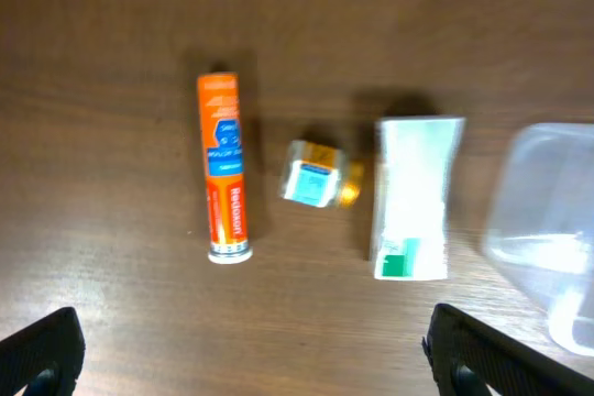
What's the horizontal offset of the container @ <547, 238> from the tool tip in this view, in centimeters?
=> right: 23.2 cm
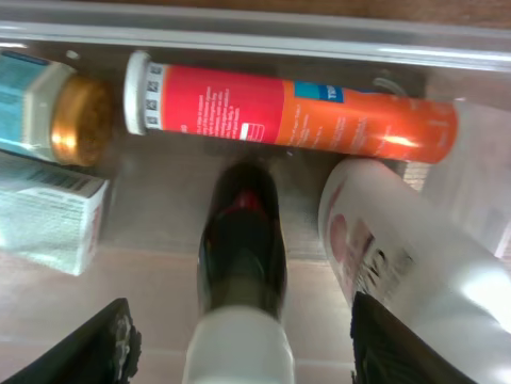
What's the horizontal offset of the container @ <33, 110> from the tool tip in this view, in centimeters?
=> left: 7.6 cm
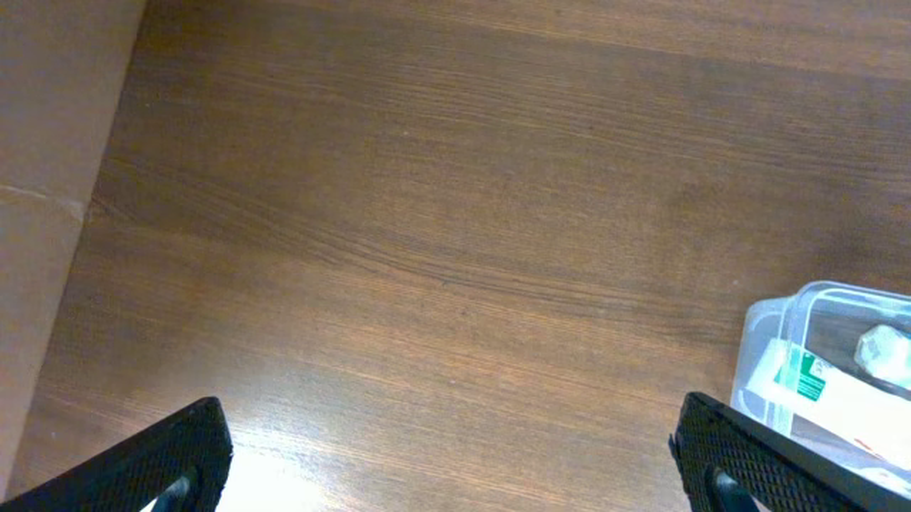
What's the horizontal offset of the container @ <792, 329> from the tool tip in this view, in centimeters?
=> right: 24.5 cm
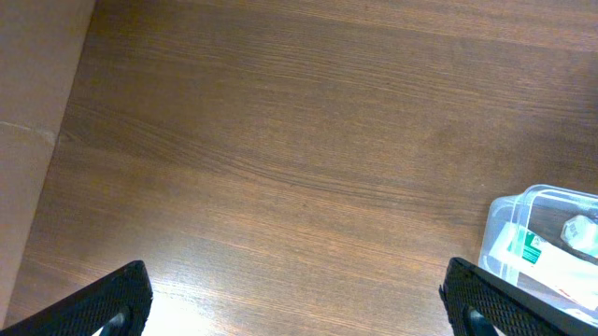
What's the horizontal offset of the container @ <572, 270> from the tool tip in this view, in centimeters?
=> right: 32.9 cm
